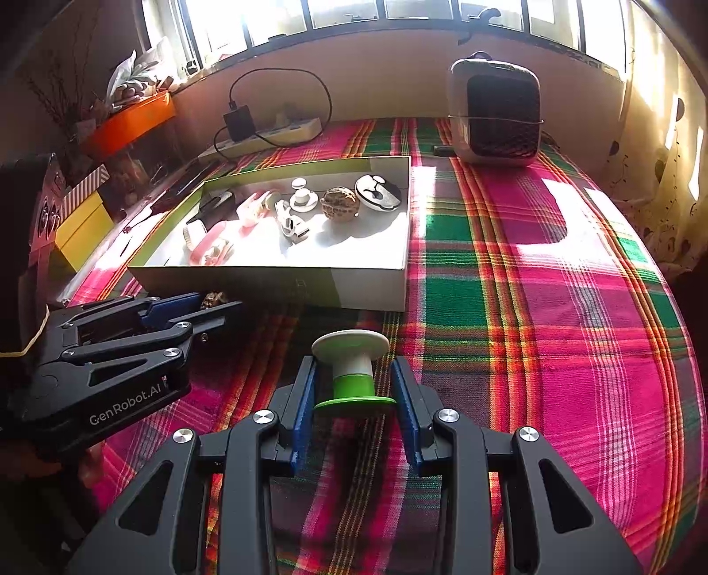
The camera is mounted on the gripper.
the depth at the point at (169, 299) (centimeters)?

around 14.2 centimeters

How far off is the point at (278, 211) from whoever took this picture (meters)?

around 0.239 meters

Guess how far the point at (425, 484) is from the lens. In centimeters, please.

around 9.7 centimeters

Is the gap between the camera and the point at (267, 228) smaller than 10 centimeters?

no

